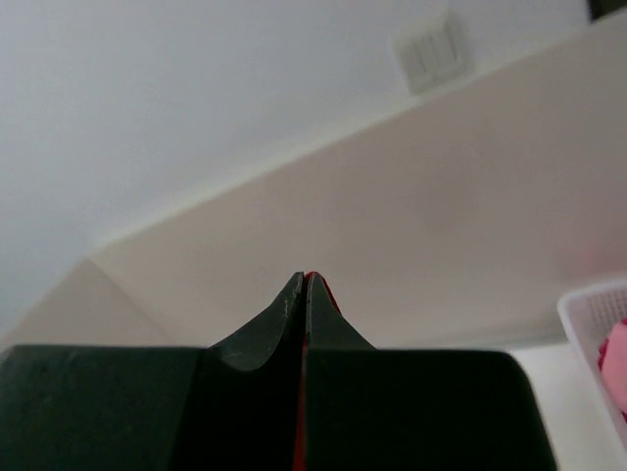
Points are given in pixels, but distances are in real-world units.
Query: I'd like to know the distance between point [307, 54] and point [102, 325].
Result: 75.7cm
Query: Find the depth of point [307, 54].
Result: 57.7cm
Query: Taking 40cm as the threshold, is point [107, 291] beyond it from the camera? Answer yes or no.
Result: yes
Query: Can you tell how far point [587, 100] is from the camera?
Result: 49.3cm
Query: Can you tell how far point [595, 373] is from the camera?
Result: 57.2cm
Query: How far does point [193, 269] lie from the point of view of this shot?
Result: 84.3cm
